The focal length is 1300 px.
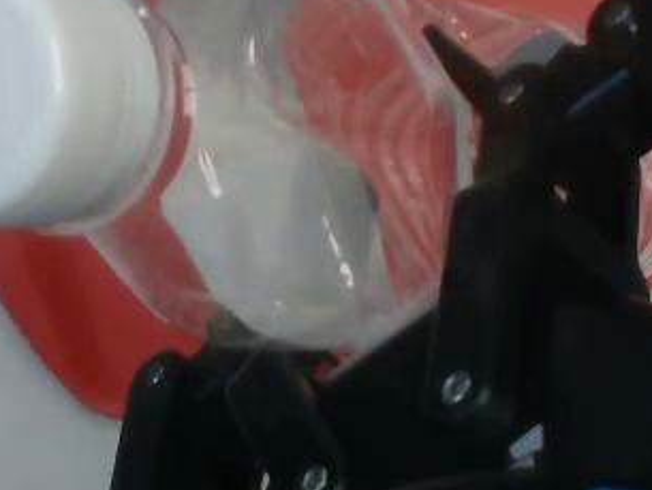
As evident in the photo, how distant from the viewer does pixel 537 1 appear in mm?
541

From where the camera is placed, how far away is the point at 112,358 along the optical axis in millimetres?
563

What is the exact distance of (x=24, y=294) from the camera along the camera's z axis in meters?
0.541

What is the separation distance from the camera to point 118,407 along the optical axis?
55.7cm
